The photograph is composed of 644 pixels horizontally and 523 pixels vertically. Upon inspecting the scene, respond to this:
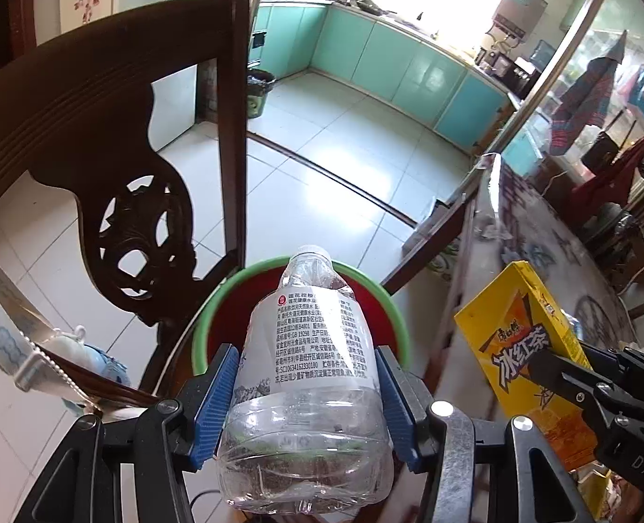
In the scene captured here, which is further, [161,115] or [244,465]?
[161,115]

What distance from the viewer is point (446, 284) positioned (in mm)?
1367

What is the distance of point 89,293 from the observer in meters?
0.836

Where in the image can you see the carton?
(527,348)

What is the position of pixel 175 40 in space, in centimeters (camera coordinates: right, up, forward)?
(-13.2, 21.3, 18.8)

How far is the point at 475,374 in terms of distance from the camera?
0.865 feet

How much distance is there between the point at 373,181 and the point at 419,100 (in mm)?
1263

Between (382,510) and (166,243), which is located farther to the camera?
(166,243)

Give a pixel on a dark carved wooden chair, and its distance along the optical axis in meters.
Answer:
[113,184], 0.211 meters

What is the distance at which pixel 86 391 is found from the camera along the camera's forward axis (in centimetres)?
20.8

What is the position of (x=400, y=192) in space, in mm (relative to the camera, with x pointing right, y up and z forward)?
(468, 410, 1650)

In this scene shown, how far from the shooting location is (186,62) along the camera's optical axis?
219 mm

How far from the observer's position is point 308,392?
0.088 meters

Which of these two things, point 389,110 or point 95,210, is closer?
point 95,210

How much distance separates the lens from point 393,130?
2093 millimetres

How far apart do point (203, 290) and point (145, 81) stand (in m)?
0.353

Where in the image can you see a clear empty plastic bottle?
(308, 381)

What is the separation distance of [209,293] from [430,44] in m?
2.517

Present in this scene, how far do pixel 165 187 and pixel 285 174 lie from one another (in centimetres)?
121.8

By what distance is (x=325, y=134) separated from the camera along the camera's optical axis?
176.9cm
